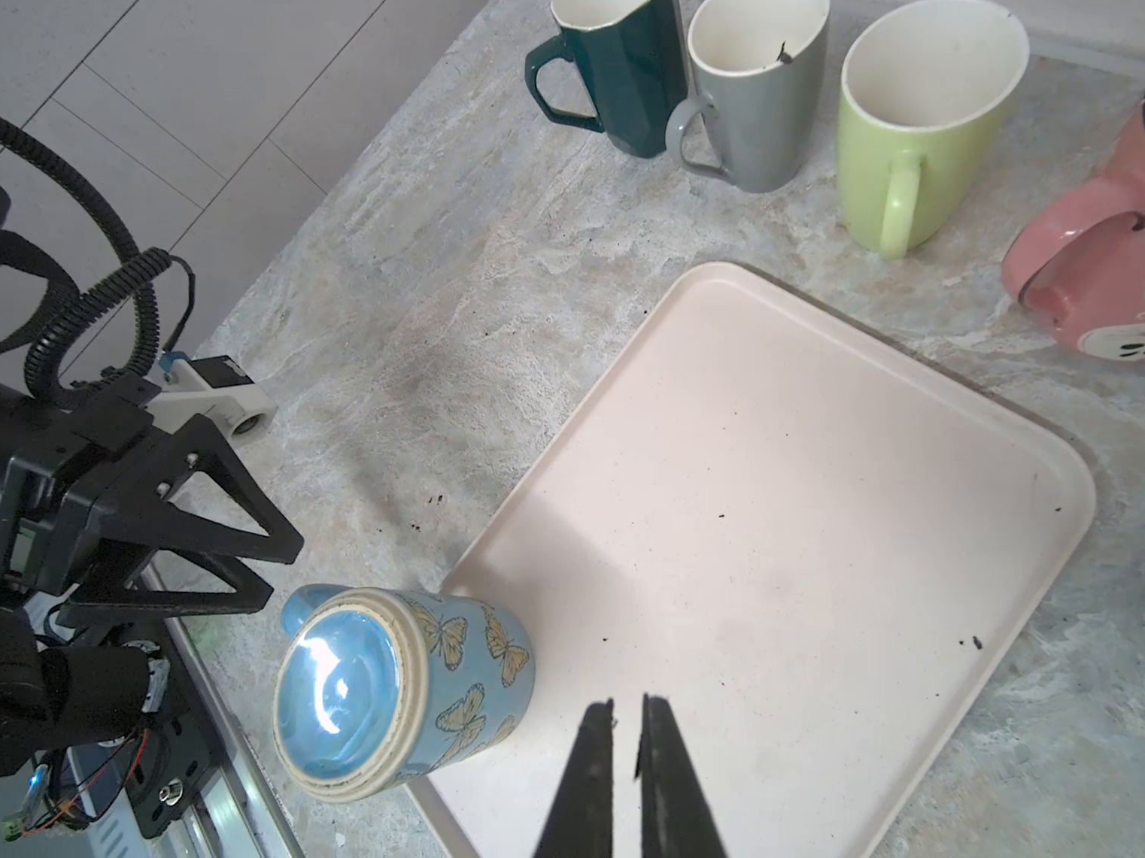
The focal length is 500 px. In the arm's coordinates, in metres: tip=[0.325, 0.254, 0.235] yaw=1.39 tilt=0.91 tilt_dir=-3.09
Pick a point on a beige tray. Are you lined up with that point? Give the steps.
Beige tray: at (784, 514)
Spot straight below the gripper: (730, 692)
Error right in the picture ≈ 0.041 m
Error up in the picture ≈ 0.090 m
Picture right, in the arm's axes = (cos(yaw), sin(yaw)) = (cos(1.39), sin(1.39)) = (0.180, 0.984)
Picture up, in the arm's axes = (-sin(yaw), cos(yaw)) = (-0.984, 0.180)
Move = error right × picture right + error up × picture up = 0.041 × (0.180, 0.984) + 0.090 × (-0.984, 0.180) = (-0.081, 0.057) m
Goal = tip + move = (0.325, 0.254) + (-0.081, 0.057) = (0.244, 0.311) m
Length of the move = √((-0.081)² + 0.057²) = 0.099 m
Lined up (within 0.02 m)? 0.099 ≥ 0.02, so no
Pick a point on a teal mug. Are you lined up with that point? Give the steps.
Teal mug: at (408, 671)
Spot straight below the gripper: (730, 692)
Error right in the picture ≈ -0.127 m
Error up in the picture ≈ 0.011 m
Picture right, in the arm's axes = (cos(yaw), sin(yaw)) = (cos(1.39), sin(1.39)) = (0.180, 0.984)
Picture up, in the arm's axes = (-sin(yaw), cos(yaw)) = (-0.984, 0.180)
Move = error right × picture right + error up × picture up = -0.127 × (0.180, 0.984) + 0.011 × (-0.984, 0.180) = (-0.034, -0.123) m
Goal = tip + move = (0.325, 0.254) + (-0.034, -0.123) = (0.291, 0.131) m
Length of the move = √((-0.034)² + (-0.123)²) = 0.128 m
Lined up (within 0.02 m)? 0.128 ≥ 0.02, so no
